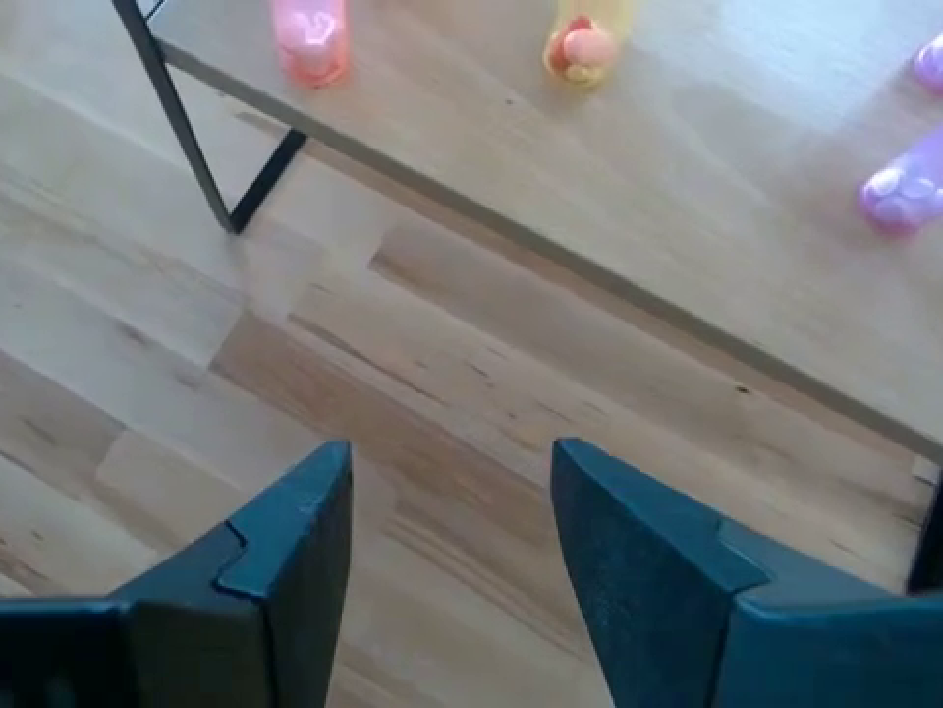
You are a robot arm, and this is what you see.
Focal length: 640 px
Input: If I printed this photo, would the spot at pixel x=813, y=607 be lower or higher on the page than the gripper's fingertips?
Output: lower
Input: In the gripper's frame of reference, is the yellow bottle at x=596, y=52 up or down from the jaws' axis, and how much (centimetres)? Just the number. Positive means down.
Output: -7.5
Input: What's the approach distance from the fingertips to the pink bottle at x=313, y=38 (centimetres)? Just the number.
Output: 12.1
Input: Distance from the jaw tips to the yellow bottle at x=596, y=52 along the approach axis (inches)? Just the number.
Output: 5.1
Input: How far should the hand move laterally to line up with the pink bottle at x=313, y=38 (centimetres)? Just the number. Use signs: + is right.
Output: -3.8
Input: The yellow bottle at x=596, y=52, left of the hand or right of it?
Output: right
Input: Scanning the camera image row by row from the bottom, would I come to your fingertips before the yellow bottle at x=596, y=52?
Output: yes
